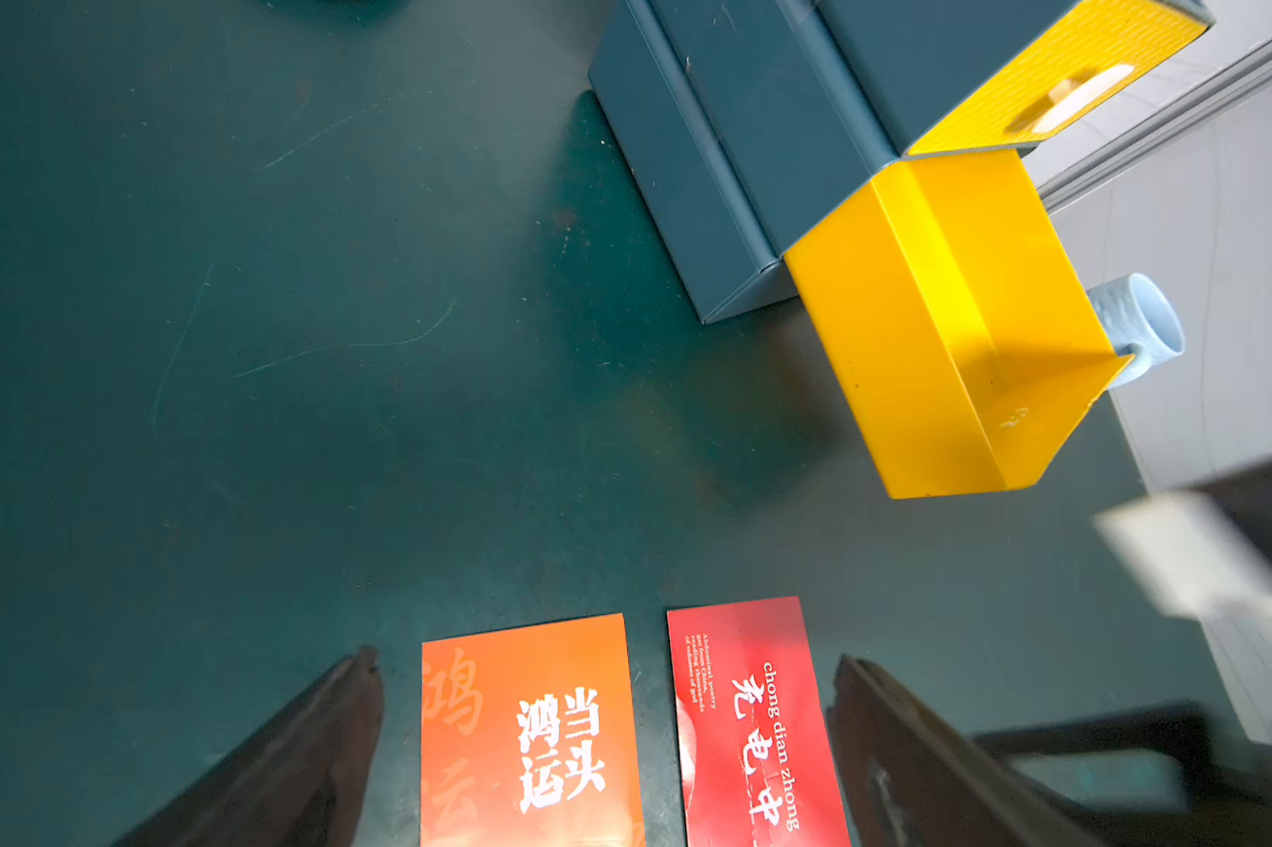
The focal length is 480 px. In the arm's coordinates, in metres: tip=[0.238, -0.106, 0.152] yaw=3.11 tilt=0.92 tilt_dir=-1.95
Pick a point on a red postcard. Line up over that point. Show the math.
Red postcard: pixel (761, 791)
Where the gripper would land: (481, 651)
Error right in the image ~ 0.150 m
Error up in the image ~ -0.066 m
Image right, in the arm's axes = (cos(yaw), sin(yaw)) = (cos(3.11), sin(3.11)) = (-1.000, 0.032)
Image up, in the arm's axes = (-sin(yaw), cos(yaw)) = (-0.032, -1.000)
Move = error right * image right + error up * image up = 0.150 * (-1.000, 0.032) + (-0.066) * (-0.032, -1.000) = (-0.148, 0.071) m
Target = tip + move = (0.238, -0.106) + (-0.148, 0.071) = (0.090, -0.035) m
Length of the move = sqrt((-0.148)**2 + 0.071**2) = 0.164 m
Lined up before moving (within 0.02 m)? 0.164 >= 0.02, so no
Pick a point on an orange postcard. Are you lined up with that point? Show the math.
Orange postcard: pixel (527, 707)
Where the gripper would land: (481, 651)
Error right in the image ~ 0.023 m
Error up in the image ~ -0.022 m
Image right, in the arm's axes = (cos(yaw), sin(yaw)) = (cos(3.11), sin(3.11)) = (-1.000, 0.032)
Image up, in the arm's axes = (-sin(yaw), cos(yaw)) = (-0.032, -1.000)
Move = error right * image right + error up * image up = 0.023 * (-1.000, 0.032) + (-0.022) * (-0.032, -1.000) = (-0.022, 0.023) m
Target = tip + move = (0.238, -0.106) + (-0.022, 0.023) = (0.216, -0.083) m
Length of the move = sqrt((-0.022)**2 + 0.023**2) = 0.032 m
Lined up (within 0.02 m)? 0.032 >= 0.02, so no
